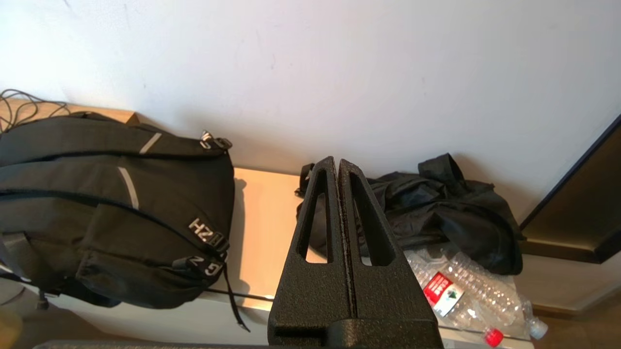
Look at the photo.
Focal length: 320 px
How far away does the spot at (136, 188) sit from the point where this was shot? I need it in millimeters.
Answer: 503 mm
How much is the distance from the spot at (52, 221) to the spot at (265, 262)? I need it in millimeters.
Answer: 373 mm
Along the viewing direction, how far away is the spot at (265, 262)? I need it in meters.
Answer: 0.675 m
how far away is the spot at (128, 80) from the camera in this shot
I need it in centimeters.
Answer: 70.5 cm
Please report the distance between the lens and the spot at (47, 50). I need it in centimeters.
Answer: 67.5 cm
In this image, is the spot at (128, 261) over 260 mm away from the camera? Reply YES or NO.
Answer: YES
